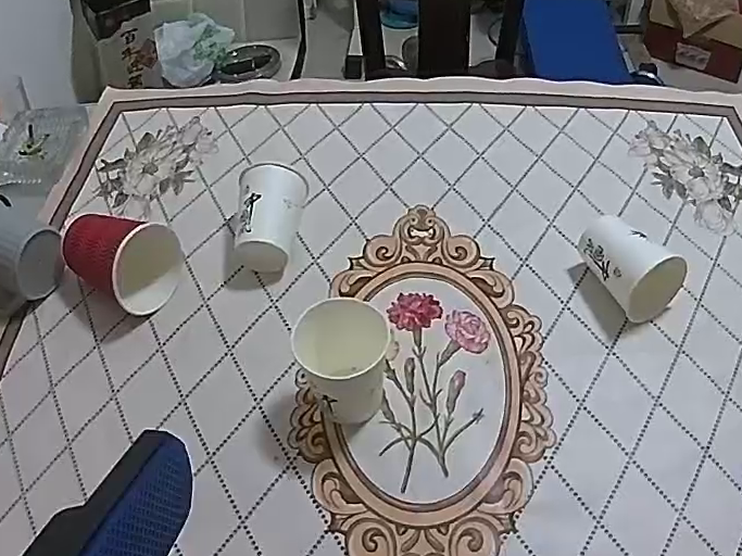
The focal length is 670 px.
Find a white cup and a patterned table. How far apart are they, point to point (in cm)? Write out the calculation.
White cup: at (630, 265), depth ≈ 57.1 cm
Patterned table: at (213, 552), depth ≈ 43.1 cm
Offset in the image plane ≈ 39.0 cm
Depth offset = 57.1 - 43.1 = 14.0 cm
Distance = sqrt(offset in the image plane^2 + depth offset^2) = sqrt(39.0^2 + 14.0^2) = 41.4 cm
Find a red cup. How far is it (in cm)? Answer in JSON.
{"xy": [121, 261], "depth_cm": 52.8}
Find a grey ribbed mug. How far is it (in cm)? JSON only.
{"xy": [10, 245], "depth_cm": 52.7}
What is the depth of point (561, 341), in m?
0.583
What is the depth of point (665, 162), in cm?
76.6
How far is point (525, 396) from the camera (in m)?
0.542
